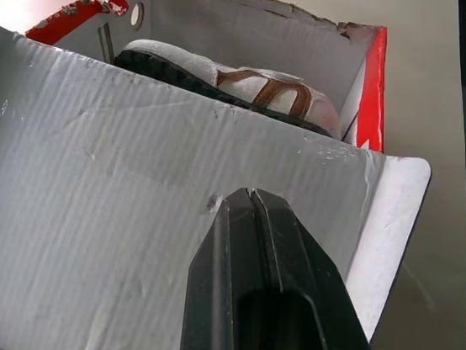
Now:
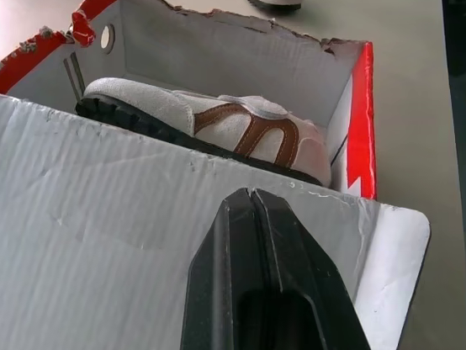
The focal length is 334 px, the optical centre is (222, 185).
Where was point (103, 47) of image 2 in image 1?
[132, 24]
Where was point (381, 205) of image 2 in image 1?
[387, 157]
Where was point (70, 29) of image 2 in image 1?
[105, 0]
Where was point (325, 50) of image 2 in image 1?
[342, 33]
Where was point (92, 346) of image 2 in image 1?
[115, 269]
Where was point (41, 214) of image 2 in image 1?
[76, 149]
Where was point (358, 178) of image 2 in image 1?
[367, 140]
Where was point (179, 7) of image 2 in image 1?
out of view
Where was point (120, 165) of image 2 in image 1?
[150, 109]
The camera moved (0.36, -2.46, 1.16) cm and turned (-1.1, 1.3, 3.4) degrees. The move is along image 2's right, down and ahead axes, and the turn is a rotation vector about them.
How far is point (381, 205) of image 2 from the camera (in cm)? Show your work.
Same point in image 1: (387, 157)
Lens distortion: small
With the camera's turn undone = (387, 157) rotated by (1.1, -1.3, -3.4) degrees = (376, 141)
Shift in y = 141 - 205 = -64 px
Pixels from centre = 141 - 185 = -44 px
Depth = (focal length × move down - pixels from centre × move ahead) / shift = (334 × (-2.46) - (-44) × 1.16) / (-64) = (-821.64 - (-51.04)) / (-64) = -770.6 / (-64) = 12.0 cm
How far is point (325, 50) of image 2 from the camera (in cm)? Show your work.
Same point in image 1: (342, 33)
Lens distortion: small
With the camera's turn undone = (342, 33) rotated by (1.1, -1.3, -3.4) degrees = (325, 20)
Shift in y = 20 - 50 = -30 px
Pixels from centre = 20 - 185 = -165 px
Depth = (focal length × move down - pixels from centre × move ahead) / shift = (334 × (-2.46) - (-165) × 1.16) / (-30) = (-821.64 - (-191.4)) / (-30) = -630.24 / (-30) = 21.0 cm
